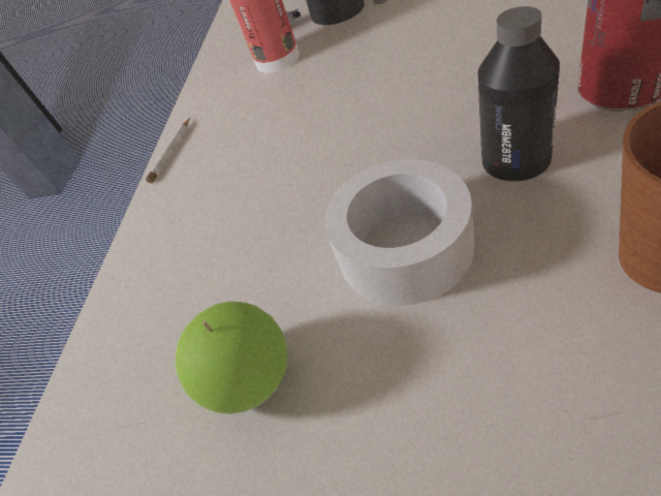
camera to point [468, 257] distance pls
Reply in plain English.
Seen from the camera, point [468, 257] lies at a depth of 38 centimeters.
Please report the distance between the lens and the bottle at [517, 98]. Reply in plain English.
The estimated depth of the bottle at [517, 98] from the camera is 37 centimeters.
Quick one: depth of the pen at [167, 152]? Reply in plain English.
From the viewpoint of this photo, the pen at [167, 152] is 59 centimeters away.
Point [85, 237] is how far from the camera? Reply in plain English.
Measured from the camera, point [85, 237] is 204 centimeters away.
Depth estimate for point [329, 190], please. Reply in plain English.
Looking through the camera, point [329, 190] is about 49 centimeters away.
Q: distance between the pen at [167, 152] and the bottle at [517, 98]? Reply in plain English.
The vector from the pen at [167, 152] to the bottle at [517, 98] has a length of 39 centimeters.
